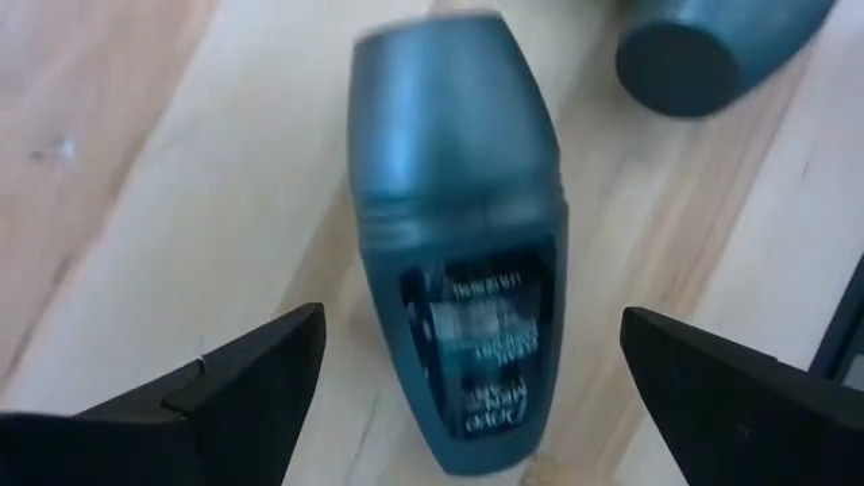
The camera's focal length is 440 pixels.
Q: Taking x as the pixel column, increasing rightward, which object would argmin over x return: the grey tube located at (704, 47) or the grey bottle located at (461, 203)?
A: The grey bottle.
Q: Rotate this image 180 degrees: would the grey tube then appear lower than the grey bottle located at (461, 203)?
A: Yes.
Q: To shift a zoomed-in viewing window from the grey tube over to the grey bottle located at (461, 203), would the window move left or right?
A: Left.
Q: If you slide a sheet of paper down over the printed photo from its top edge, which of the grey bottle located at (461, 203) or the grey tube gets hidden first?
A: The grey tube.
